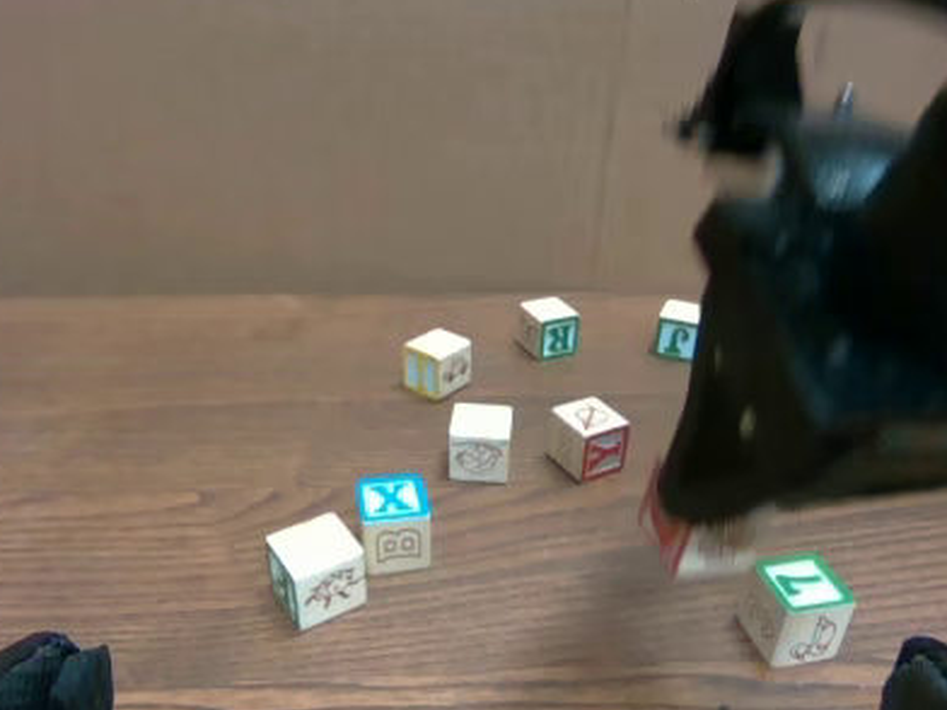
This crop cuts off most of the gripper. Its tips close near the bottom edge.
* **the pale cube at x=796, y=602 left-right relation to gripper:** right
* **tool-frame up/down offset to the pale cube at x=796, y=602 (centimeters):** 12.5 down
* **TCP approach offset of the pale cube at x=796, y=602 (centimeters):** 16.2
